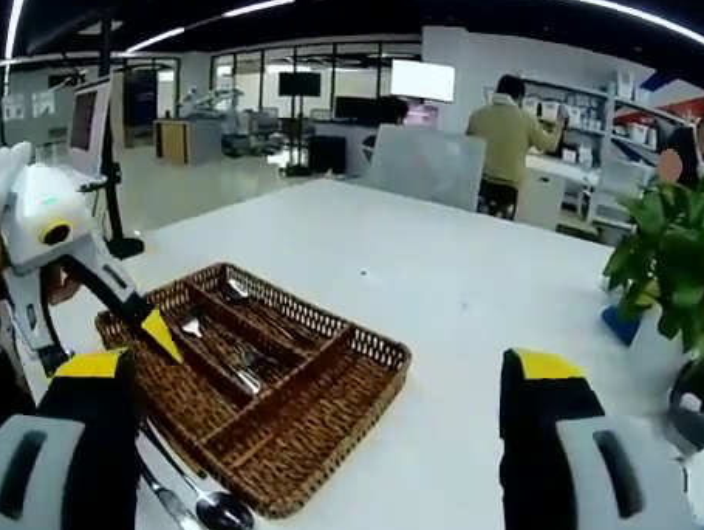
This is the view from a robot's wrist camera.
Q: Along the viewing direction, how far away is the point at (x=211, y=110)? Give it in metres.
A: around 4.815 m
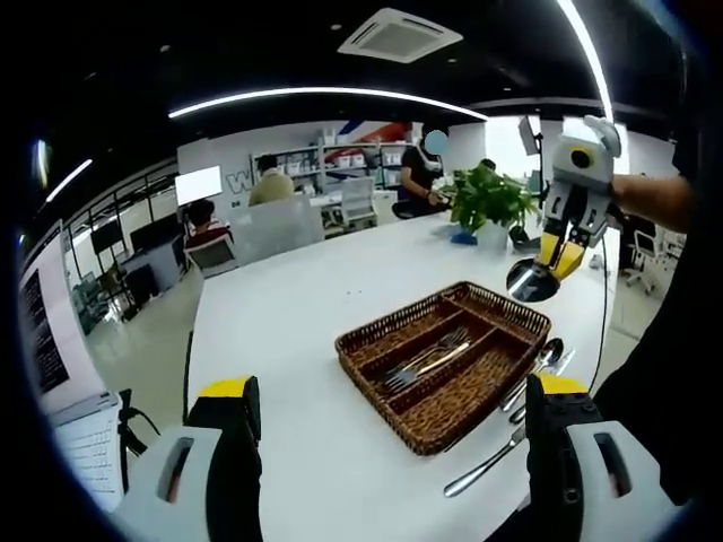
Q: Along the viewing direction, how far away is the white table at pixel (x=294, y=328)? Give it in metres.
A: around 0.531 m
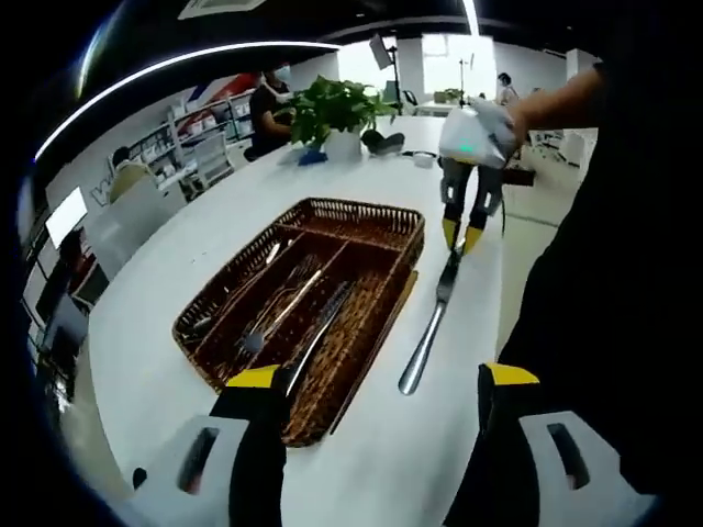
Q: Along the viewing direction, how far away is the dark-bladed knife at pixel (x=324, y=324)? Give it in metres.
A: around 0.271 m
